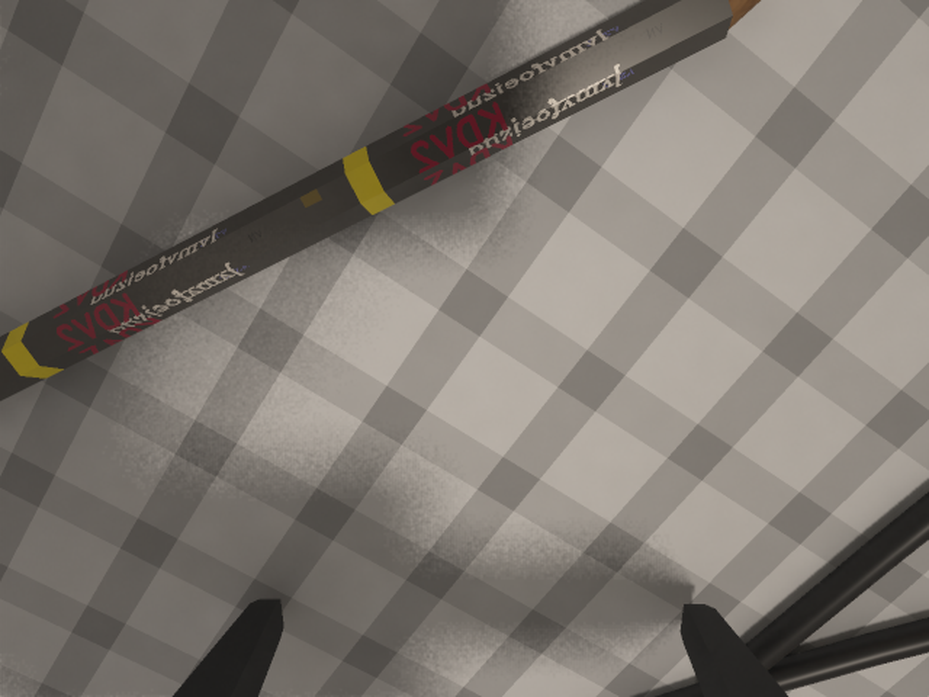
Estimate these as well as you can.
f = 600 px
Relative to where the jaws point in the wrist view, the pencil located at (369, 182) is 7.0 centimetres up.
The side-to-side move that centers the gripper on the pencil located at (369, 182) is 1.4 centimetres left.
